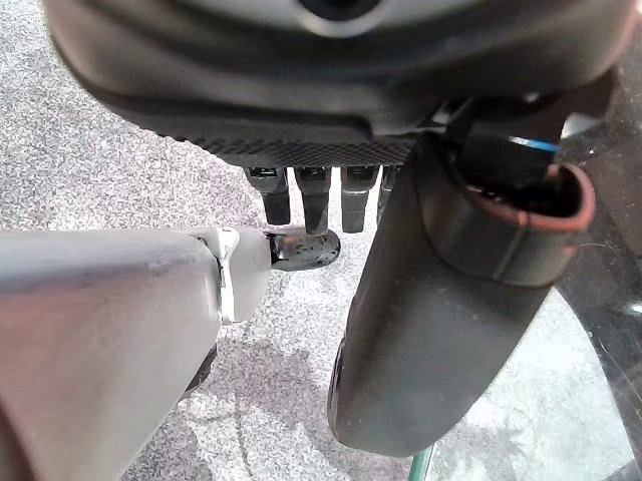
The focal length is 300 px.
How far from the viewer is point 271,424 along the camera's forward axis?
507 mm

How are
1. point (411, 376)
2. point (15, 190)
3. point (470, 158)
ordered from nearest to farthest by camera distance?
1. point (470, 158)
2. point (411, 376)
3. point (15, 190)

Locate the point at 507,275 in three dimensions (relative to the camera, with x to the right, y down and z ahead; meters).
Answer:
(0.030, 0.003, 0.052)

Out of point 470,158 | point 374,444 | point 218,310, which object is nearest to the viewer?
point 470,158

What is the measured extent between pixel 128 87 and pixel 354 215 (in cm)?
15.8

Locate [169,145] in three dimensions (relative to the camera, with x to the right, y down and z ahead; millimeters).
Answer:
(-280, -187, 516)

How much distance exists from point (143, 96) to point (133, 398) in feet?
0.307

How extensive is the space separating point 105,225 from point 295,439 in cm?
46.6

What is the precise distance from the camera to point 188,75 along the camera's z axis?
0.048 meters

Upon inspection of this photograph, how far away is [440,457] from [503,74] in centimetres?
61.7

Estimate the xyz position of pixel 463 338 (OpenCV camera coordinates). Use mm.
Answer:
(27, 17, 62)

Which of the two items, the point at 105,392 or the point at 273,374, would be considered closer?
the point at 105,392

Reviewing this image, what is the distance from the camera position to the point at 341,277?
543mm

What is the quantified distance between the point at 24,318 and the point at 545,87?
0.363ft

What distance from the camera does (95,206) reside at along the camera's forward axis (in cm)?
48.6

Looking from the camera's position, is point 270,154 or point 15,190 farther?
point 15,190

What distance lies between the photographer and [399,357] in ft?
0.227

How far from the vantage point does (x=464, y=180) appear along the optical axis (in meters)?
0.054

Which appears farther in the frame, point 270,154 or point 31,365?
point 270,154

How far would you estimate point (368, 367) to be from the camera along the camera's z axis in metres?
0.076

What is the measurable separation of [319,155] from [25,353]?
0.276ft

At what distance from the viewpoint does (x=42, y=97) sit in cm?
49.2

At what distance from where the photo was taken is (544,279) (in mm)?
53
